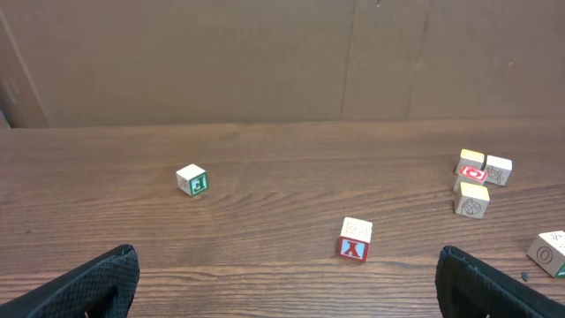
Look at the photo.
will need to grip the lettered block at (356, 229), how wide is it 0.029 meters
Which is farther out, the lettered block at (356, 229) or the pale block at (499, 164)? the pale block
